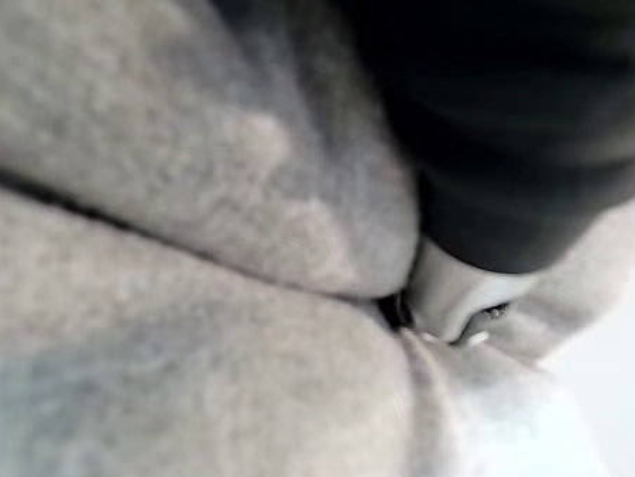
[request] How far is the spot at (476,99) from me, looking through this camera? In centimetres, please.
[reply] 6.0 cm
[request] please estimate depth for the spot at (233,261)
In centimetres, please.
[reply] 6.8 cm
[request] Length of the straight line joining the spot at (476,99) and the spot at (233,261)? In centimetres, please.
[reply] 4.3 cm
[request] What depth would a depth sensor at the camera report for the spot at (343,414)? In centimetres, please.
[reply] 6.9 cm
[request] What's the depth to the spot at (191,243)? In centimetres, please.
[reply] 6.4 cm
[request] In terms of depth, which comes first from the camera: the spot at (593,316) or the spot at (160,234)?
[reply] The spot at (160,234)
[request] depth from camera for the spot at (318,347)
In centimetres, please.
[reply] 7.1 cm
